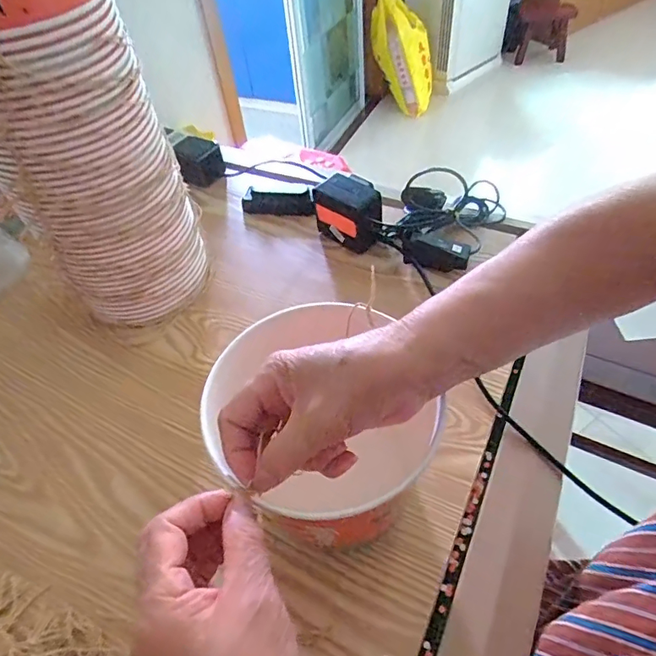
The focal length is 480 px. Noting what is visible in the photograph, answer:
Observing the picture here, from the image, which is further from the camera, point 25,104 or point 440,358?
point 25,104

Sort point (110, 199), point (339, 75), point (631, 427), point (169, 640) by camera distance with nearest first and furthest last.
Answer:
point (169, 640)
point (110, 199)
point (631, 427)
point (339, 75)

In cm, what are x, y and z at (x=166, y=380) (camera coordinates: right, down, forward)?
(-17.0, 5.6, 50.9)

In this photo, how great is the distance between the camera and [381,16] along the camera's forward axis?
7.560ft

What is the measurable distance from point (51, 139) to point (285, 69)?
2.507 metres

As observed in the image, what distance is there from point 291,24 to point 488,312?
2.140m

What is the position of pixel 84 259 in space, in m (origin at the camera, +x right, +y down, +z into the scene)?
(-0.244, -0.069, 0.484)

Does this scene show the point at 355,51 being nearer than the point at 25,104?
No

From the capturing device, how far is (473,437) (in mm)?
440

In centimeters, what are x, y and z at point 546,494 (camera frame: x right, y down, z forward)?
(19.2, 14.7, 42.4)

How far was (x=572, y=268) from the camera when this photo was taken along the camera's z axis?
0.307 metres

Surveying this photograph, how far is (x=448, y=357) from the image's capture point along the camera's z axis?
28.1 cm

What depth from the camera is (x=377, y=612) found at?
1.176 feet

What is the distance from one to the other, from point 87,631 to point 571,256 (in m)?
0.431

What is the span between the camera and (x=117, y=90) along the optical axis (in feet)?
1.359

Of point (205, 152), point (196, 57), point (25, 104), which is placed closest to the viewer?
point (25, 104)

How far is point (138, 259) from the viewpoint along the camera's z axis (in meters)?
0.502

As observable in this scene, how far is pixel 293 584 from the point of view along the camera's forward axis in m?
0.372

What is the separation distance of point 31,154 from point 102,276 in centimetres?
13.7

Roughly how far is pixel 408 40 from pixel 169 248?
2.191 meters

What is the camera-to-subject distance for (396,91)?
235.2 centimetres

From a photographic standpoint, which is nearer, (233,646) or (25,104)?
(233,646)

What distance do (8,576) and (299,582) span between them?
23.7 centimetres
